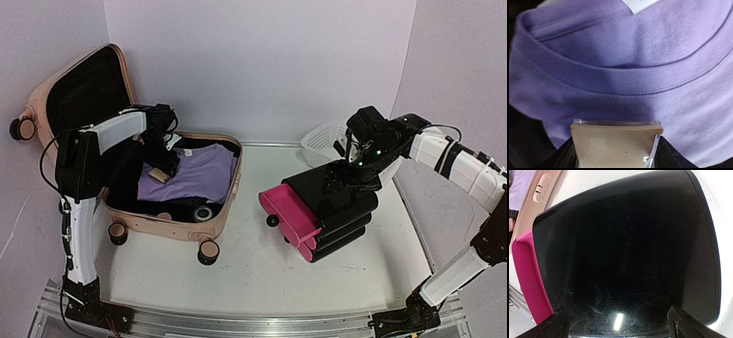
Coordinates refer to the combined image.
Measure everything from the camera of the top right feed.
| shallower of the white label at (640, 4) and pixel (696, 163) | the white label at (640, 4) |
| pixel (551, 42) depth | 70 mm |
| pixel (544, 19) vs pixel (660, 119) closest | pixel (544, 19) |
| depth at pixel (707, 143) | 85 mm |
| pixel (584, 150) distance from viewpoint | 79 mm |
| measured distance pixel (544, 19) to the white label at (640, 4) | 66 mm |
